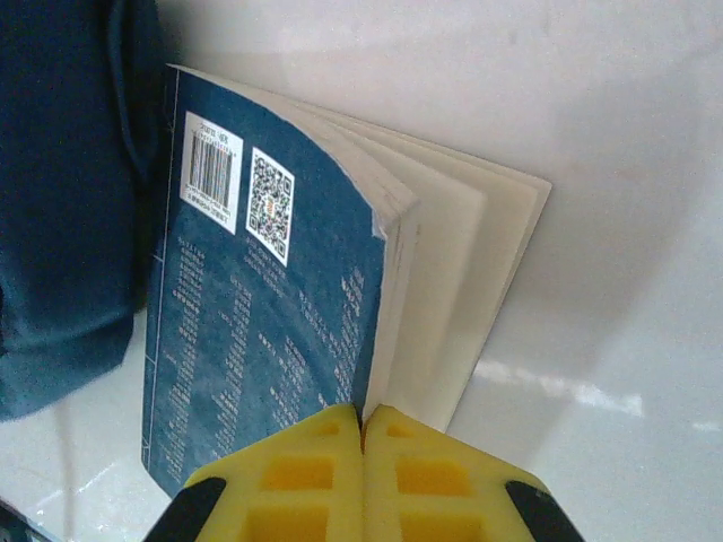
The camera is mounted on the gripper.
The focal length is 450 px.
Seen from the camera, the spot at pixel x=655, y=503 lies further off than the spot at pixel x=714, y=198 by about 2.3 cm.
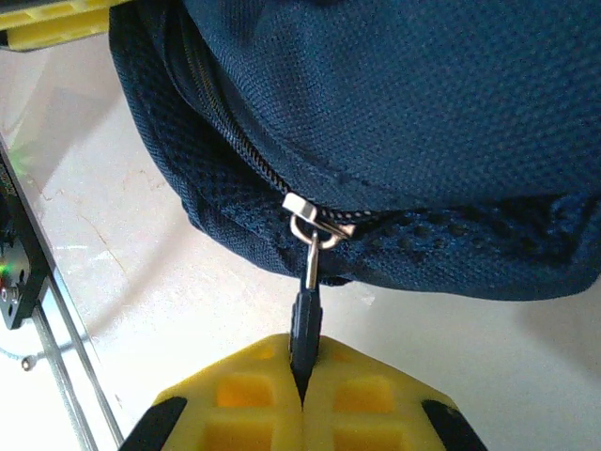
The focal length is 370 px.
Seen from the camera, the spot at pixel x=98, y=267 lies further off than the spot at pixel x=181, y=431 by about 15.0 cm.
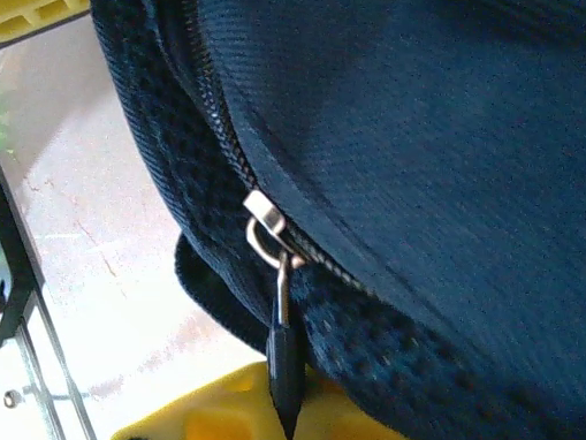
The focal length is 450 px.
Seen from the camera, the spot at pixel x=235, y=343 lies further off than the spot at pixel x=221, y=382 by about 4.5 cm.
